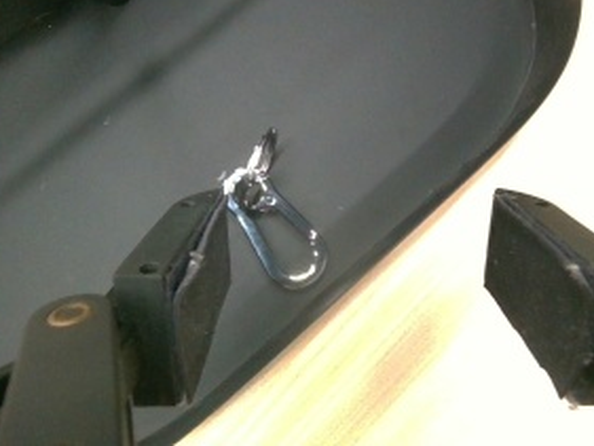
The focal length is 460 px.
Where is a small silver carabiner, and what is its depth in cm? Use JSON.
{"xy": [248, 187], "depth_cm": 17.0}
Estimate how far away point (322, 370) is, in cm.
16.2
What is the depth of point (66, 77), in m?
0.17
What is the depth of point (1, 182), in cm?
16.4
